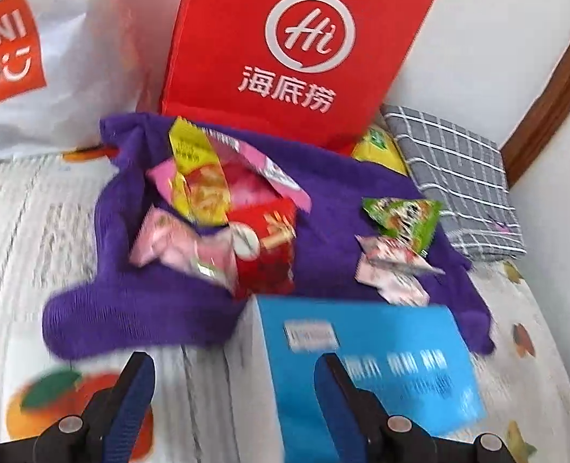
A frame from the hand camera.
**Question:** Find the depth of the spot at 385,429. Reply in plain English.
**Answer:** In this image, the depth of the spot at 385,429 is roughly 7.0 centimetres.

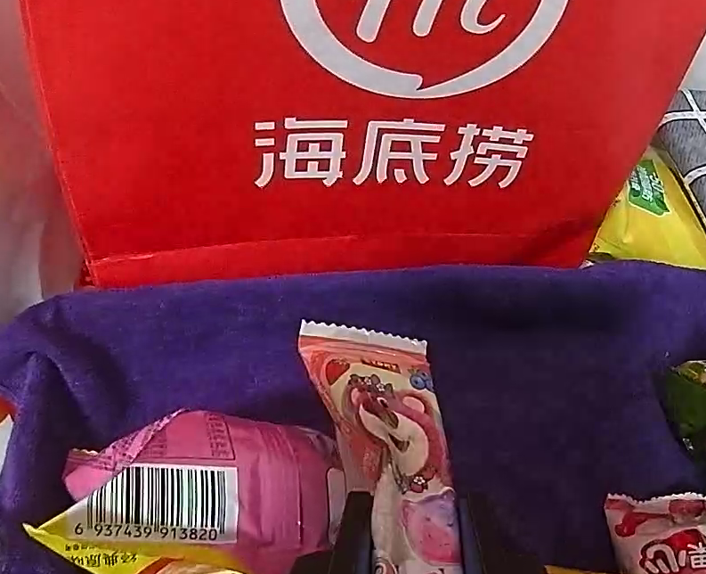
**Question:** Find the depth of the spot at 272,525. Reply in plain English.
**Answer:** In this image, the depth of the spot at 272,525 is roughly 11.5 centimetres.

